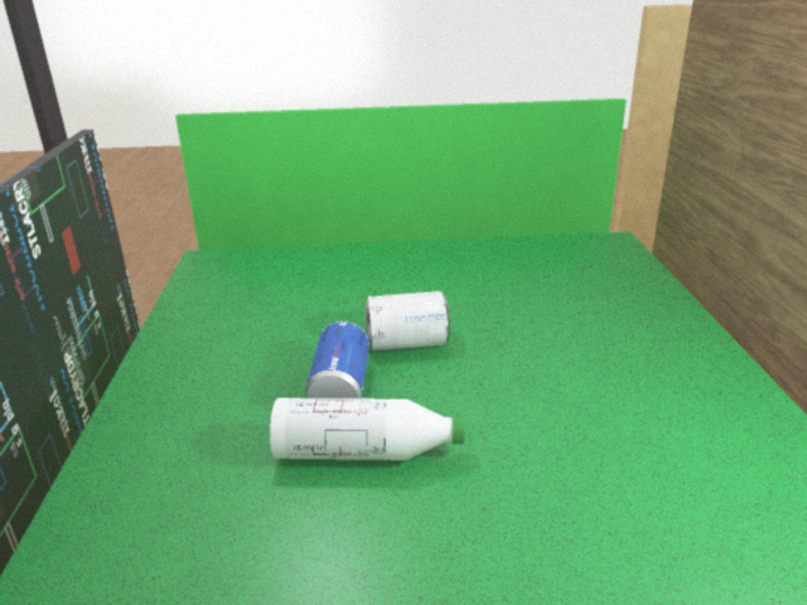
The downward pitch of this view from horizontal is 28°.
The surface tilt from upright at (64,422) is 0°.
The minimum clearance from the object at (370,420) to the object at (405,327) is 0.15 m.
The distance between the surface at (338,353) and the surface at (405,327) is 0.12 m.
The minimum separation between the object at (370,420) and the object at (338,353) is 0.03 m.
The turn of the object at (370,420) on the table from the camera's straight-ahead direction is 87°.
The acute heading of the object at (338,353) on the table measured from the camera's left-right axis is 88°.
